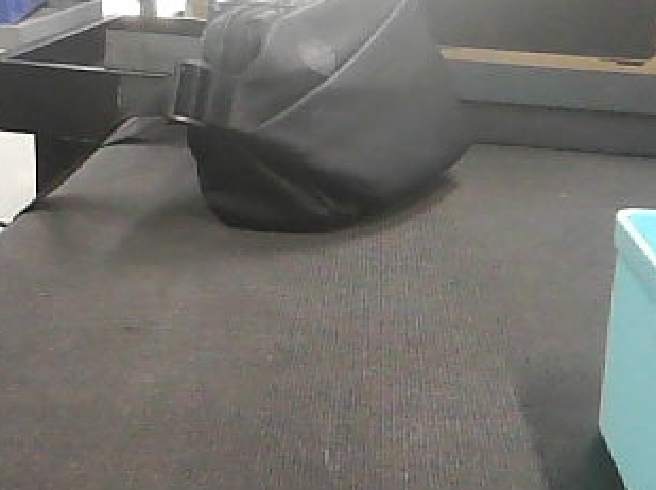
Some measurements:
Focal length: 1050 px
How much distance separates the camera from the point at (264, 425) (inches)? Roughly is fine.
18 in
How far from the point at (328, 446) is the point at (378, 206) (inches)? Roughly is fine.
13 in
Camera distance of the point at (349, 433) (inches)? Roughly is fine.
18 in
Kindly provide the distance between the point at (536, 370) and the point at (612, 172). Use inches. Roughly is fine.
18 in
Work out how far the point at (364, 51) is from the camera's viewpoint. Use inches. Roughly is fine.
27 in
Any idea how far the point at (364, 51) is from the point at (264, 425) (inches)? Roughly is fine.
12 in
